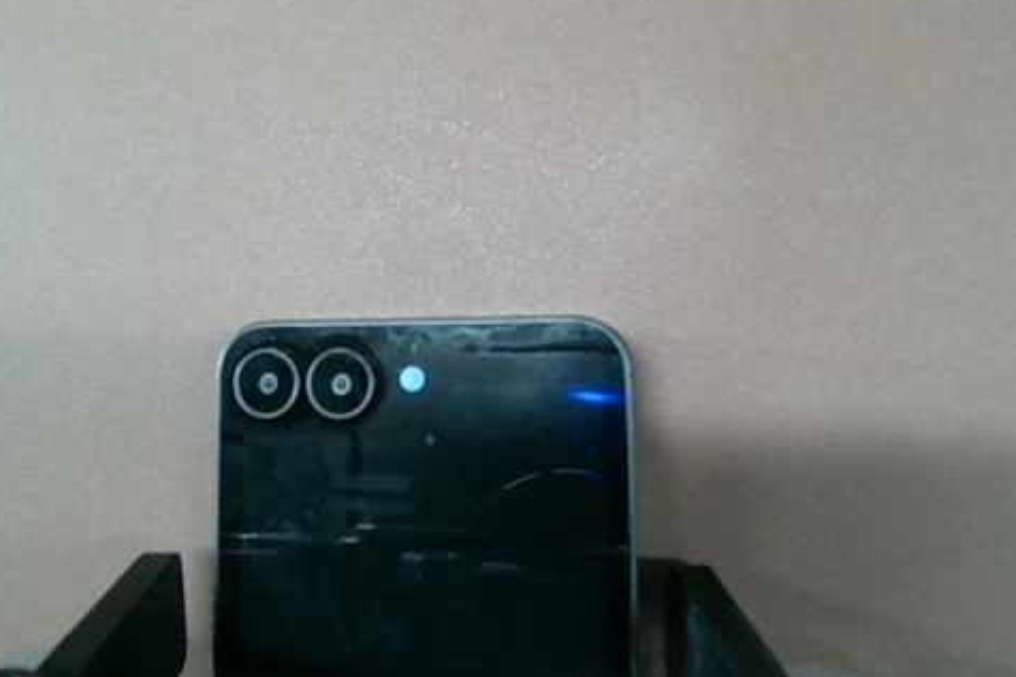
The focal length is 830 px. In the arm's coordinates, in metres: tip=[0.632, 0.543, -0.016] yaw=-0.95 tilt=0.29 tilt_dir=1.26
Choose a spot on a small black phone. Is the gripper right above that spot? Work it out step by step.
Small black phone: at (417, 552)
Where the gripper would land: (433, 579)
Offset right in the image ≈ 0.003 m
Offset up in the image ≈ 0.011 m
Image right, in the arm's axes = (cos(yaw), sin(yaw)) = (cos(-0.95), sin(-0.95)) = (0.582, -0.813)
Image up, in the arm's axes = (-sin(yaw), cos(yaw)) = (0.813, 0.582)
Move = offset right × image right + offset up × image up = 0.003 × (0.582, -0.813) + 0.011 × (0.813, 0.582) = (0.011, 0.004) m
New position = tip + move = (0.632, 0.543) + (0.011, 0.004) = (0.643, 0.547) m
Length of the move = √(0.011² + 0.004²) = 0.012 m
Lined up (within 0.02 m)? 0.012 < 0.02, so yes
